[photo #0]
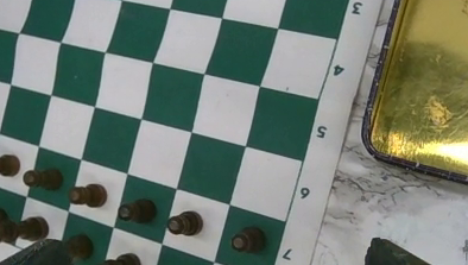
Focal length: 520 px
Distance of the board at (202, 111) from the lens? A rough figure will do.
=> 33 cm.
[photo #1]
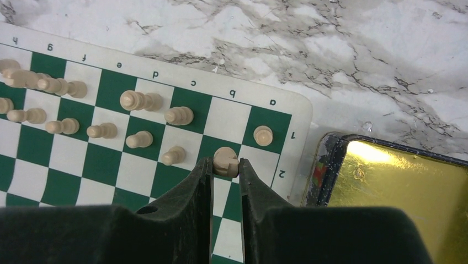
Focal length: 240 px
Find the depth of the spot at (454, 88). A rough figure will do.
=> I'd estimate 20 cm.
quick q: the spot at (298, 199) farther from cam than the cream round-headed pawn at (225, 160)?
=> Yes.
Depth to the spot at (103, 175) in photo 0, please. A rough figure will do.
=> Roughly 35 cm from the viewpoint.
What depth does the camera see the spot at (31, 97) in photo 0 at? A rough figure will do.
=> 37 cm from the camera.
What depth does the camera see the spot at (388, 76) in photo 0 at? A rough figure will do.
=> Estimated at 29 cm.
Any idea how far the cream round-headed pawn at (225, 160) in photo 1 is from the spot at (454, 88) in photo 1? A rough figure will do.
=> About 21 cm apart.
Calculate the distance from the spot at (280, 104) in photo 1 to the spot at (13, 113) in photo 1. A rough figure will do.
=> ~24 cm
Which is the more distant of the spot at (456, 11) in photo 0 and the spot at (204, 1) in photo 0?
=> The spot at (204, 1) in photo 0 is the farther one.
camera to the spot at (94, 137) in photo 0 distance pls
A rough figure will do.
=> Maybe 35 cm.
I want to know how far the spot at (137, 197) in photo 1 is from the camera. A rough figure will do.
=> Estimated at 24 cm.
